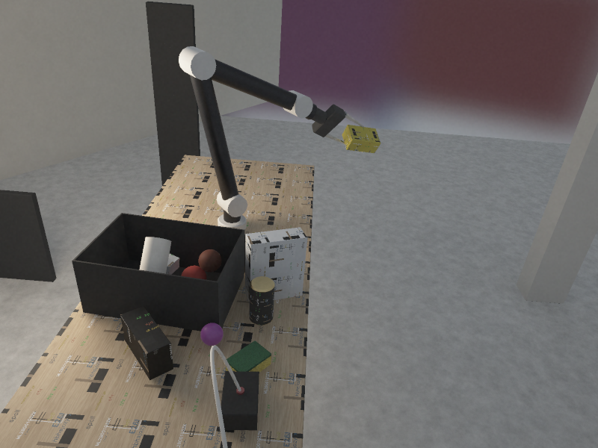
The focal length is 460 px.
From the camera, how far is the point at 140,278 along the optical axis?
114.8 cm

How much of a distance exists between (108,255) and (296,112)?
2.559ft

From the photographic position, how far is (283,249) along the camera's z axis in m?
1.25

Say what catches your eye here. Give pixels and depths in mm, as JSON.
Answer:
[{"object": "ball", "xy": [210, 260], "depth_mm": 1303}, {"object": "sponge", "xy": [250, 358], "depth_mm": 1088}, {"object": "box", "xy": [361, 139], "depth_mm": 1804}, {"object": "mug", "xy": [155, 254], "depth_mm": 1177}]

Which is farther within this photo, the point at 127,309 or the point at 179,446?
the point at 127,309

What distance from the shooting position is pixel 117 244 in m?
1.37

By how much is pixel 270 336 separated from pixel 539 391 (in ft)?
5.47

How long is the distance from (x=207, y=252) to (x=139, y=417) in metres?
0.48

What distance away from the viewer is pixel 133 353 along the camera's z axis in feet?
3.68

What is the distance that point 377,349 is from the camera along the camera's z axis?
93.58 inches

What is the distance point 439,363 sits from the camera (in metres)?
2.32

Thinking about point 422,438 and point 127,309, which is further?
point 422,438

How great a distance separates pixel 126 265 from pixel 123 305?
25.3 cm

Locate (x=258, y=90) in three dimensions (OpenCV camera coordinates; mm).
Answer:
(-131, -430, 1473)

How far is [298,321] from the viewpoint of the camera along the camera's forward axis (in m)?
1.26

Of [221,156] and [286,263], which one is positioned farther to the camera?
[221,156]

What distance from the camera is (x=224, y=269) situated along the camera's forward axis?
1.17 meters

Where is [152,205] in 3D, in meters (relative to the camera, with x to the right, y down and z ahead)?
(-0.570, -0.071, 1.775)
